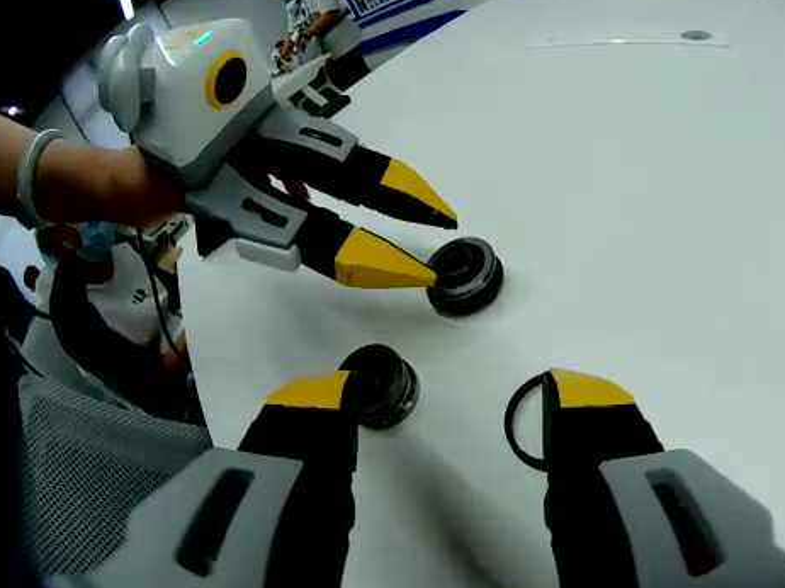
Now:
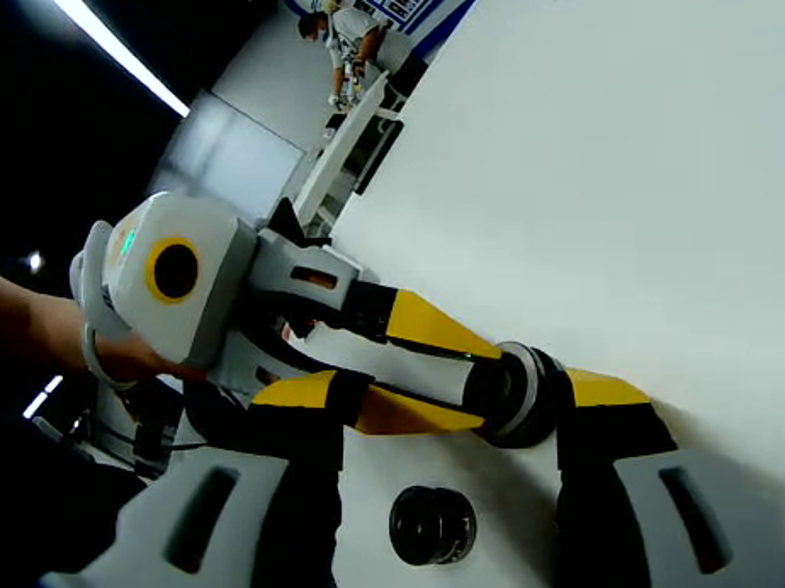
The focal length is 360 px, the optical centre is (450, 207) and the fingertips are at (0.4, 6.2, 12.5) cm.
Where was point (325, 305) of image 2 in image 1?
[329, 156]
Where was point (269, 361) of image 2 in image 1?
[259, 195]
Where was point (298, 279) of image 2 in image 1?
[305, 135]
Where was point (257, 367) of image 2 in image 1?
[245, 198]
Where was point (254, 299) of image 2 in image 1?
[258, 144]
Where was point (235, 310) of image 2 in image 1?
[237, 148]
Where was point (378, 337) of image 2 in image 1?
[358, 198]
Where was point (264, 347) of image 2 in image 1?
[255, 184]
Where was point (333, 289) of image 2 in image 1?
[339, 147]
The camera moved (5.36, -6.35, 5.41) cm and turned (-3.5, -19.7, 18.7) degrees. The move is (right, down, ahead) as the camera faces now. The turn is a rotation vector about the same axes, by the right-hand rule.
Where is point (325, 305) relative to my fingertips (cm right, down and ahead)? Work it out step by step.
Match in image 1: (329, 156)
Lens distortion: small
With the camera's turn undone = (329, 156) rotated by (3.5, 19.7, -18.7) degrees = (442, 157)
Parallax in y = 157 - 305 = -148 px
Pixels from centre = 157 - 207 = -50 px
Depth = (focal length × move down - pixels from centre × move ahead) / parallax = (360 × (-6.35) - (-50) × 5.41) / (-148) = (-2286 - (-270.5)) / (-148) = -2015.5 / (-148) = 13.6 cm
Right of the camera ≈ -5.1 cm
Down from the camera ≈ 4.0 cm
From the fingertips = (right, down, depth) - fingertips = (-5.1, 4.0, 13.6) - (0.4, 6.2, 12.5) = (-5.5, -2.2, 1.1) cm
Between the fingers? no
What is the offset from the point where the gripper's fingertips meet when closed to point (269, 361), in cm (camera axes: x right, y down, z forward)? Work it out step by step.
Match in image 1: (259, 195)
Lens distortion: too large to triangulate
Estimated depth ≈ 13.2 cm
Right of the camera ≈ -7.9 cm
Down from the camera ≈ 6.7 cm
From the fingertips = (right, down, depth) - fingertips = (-7.9, 6.7, 13.2) - (0.4, 6.2, 12.5) = (-8.3, 0.5, 0.7) cm
Between the fingers? no
